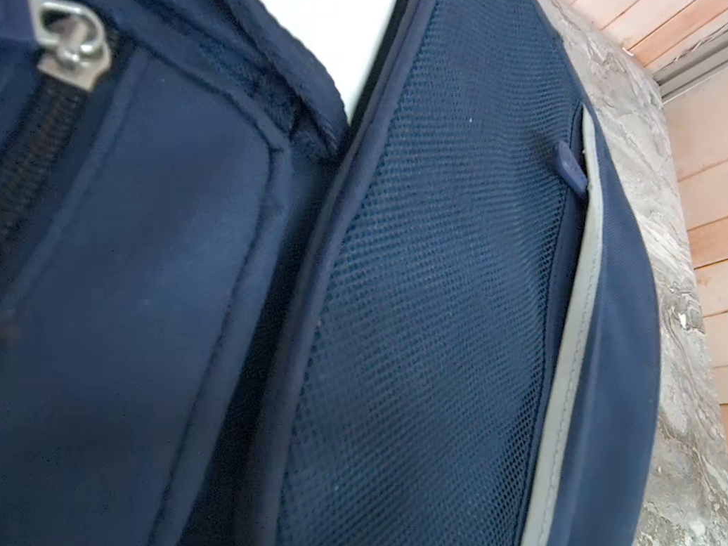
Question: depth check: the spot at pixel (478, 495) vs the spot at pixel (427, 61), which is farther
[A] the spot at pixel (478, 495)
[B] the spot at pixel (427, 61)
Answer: [B]

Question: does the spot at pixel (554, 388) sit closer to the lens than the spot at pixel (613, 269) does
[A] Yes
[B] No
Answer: [A]

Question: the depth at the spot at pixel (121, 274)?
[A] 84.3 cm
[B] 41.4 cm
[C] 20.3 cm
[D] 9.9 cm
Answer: [D]

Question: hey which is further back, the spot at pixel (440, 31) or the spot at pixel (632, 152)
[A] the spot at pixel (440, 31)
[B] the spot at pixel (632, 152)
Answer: [B]

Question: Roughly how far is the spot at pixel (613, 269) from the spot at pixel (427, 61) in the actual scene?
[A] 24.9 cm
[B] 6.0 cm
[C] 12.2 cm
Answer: [C]

